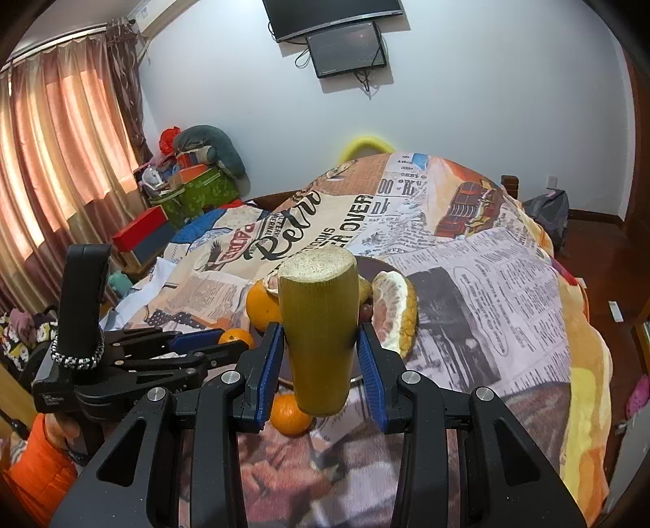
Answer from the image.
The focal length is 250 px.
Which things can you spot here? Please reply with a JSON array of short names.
["black gripper", "yellow-green cylindrical piece", "orange fruits", "cut citrus fruit", "dark plate", "newspaper-print covering", "curtains", "wall-mounted screen", "beaded bracelet", "red box"]

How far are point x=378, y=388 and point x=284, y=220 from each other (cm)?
50.3cm.

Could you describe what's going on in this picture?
A black two-fingered gripper is holding a thick, yellow-green cylindrical piece upright in front of a plate of fruit. The plate sits on a surface covered with newspaper-style print, in a room with pale walls and sunlit curtains. Colourful items are piled up on the left, and a dark screen is mounted on the far wall.

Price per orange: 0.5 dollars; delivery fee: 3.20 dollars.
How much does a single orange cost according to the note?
A single orange costs 0.5 dollars.

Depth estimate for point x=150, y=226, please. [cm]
99.2cm.

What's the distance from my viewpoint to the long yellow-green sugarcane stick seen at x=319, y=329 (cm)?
10.7cm.

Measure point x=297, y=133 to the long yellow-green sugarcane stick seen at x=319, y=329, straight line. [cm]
158.9cm.

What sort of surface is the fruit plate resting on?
A newspaper-print covering

